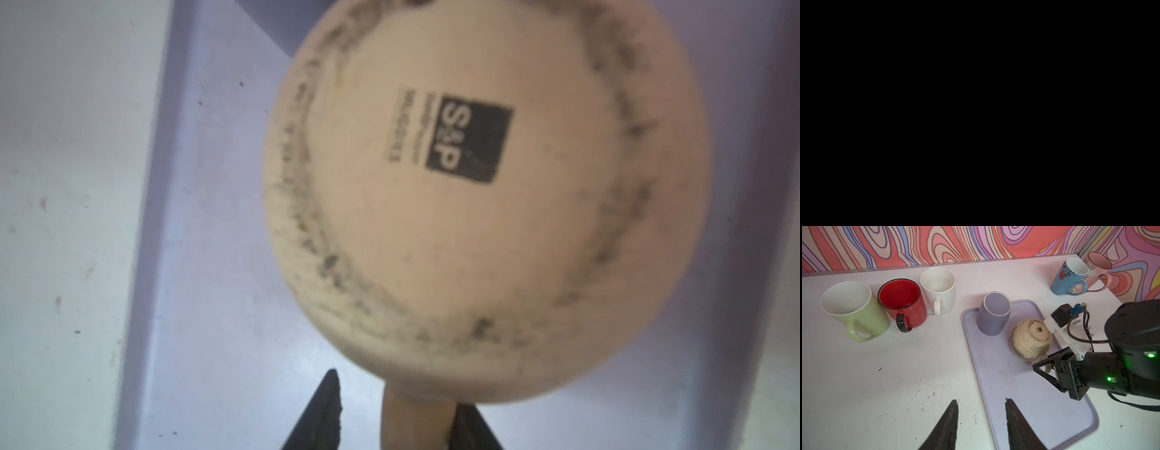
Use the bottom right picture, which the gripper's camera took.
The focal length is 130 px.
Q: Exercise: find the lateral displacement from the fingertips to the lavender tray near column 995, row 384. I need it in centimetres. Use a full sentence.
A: Centering the tool tip on the lavender tray near column 995, row 384 calls for a sideways translation of 3.6 centimetres right.
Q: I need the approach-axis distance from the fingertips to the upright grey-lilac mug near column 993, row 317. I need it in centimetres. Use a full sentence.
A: The forward offset of the upright grey-lilac mug near column 993, row 317 from the gripper's fingertips along the approach axis is 22.8 centimetres.
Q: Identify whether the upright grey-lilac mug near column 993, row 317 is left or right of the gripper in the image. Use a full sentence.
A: The lateral correction needed for the upright grey-lilac mug near column 993, row 317 is to the right.
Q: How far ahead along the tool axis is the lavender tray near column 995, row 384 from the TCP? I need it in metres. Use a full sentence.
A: Looking down the gripper's axis, the fingertips are behind the lavender tray near column 995, row 384 by 0.168 metres.
